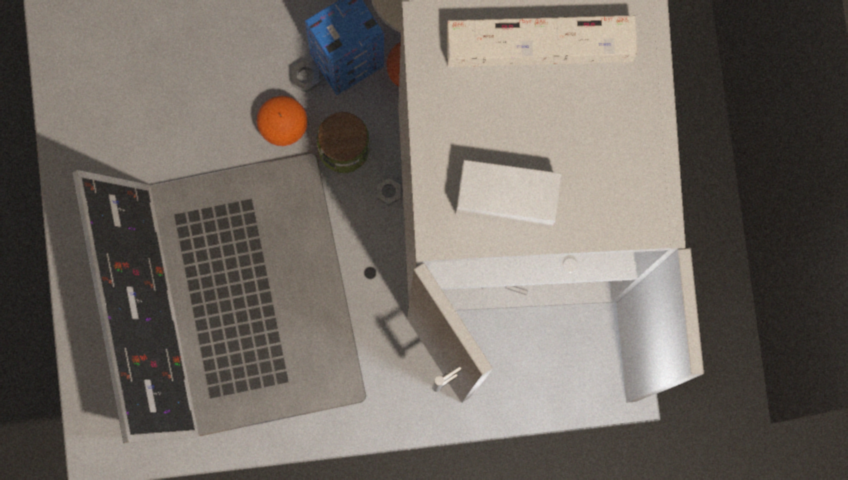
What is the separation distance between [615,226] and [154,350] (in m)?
0.754

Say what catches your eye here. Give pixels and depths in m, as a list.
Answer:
- box (345,43): 2.611 m
- nut (385,184): 2.771 m

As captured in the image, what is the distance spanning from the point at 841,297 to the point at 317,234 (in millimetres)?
745

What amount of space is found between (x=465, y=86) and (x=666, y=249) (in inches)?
11.37

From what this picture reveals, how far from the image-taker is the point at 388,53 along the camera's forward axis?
281.4 cm

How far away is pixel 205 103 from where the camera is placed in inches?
110.18

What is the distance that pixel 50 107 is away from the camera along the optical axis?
2.793 metres

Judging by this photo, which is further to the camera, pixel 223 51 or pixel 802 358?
pixel 802 358

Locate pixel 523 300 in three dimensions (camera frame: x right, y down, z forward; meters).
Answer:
(0.139, 0.084, 2.754)

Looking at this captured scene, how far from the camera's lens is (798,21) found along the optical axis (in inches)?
112.69

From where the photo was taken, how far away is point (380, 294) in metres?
2.767

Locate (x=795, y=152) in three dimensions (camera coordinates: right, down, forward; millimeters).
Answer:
(560, -132, 2975)

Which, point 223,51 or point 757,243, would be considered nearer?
point 223,51

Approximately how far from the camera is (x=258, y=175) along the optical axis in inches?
109.22

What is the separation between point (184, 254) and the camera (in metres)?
2.756

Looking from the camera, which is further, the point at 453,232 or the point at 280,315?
the point at 280,315

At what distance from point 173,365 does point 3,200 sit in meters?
0.848

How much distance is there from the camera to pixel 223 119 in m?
2.796
